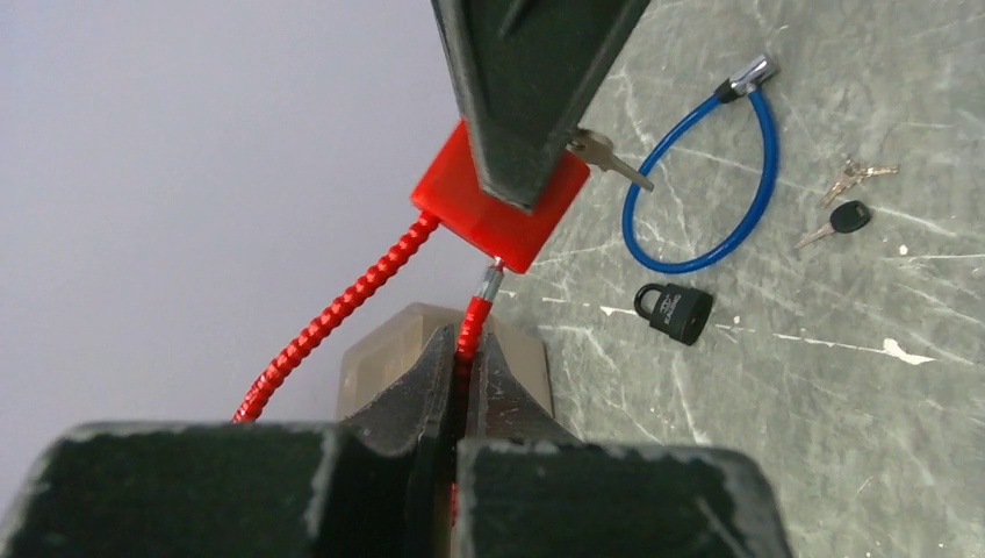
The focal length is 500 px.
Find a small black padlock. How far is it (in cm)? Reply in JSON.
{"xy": [678, 314], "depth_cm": 51.0}
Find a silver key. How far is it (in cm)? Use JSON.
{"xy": [589, 145], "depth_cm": 13.0}
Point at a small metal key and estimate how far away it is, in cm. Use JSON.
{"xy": [849, 215], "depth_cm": 43.3}
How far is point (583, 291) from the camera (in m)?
0.67
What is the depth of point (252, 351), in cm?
66.3
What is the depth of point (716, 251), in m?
0.52
